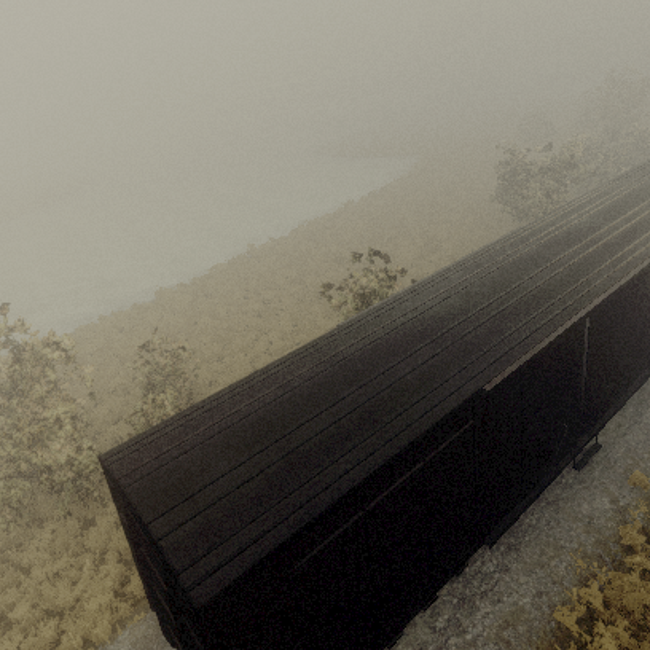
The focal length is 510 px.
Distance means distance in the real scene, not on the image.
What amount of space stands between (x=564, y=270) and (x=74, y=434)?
13.5 metres

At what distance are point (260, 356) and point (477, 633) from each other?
1260 centimetres

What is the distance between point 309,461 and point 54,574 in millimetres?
9643

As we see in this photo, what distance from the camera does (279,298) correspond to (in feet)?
85.0

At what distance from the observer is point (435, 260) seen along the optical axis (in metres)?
26.8

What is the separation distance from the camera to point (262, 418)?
8533 millimetres

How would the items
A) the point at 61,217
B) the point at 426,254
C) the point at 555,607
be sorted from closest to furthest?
the point at 555,607 → the point at 426,254 → the point at 61,217

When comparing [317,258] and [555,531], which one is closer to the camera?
[555,531]

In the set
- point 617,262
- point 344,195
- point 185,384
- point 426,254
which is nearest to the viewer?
point 617,262

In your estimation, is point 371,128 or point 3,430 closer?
point 3,430

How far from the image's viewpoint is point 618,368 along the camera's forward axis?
43.9 feet

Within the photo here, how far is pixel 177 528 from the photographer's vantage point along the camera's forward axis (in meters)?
6.84

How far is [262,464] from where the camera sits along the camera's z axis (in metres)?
7.69

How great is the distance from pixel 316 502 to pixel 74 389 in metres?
16.3

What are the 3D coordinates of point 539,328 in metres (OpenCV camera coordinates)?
(4.08, -0.01, 10.41)

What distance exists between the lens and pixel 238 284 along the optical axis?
90.1 ft

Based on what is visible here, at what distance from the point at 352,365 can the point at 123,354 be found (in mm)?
15236

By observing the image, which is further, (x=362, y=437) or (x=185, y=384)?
(x=185, y=384)
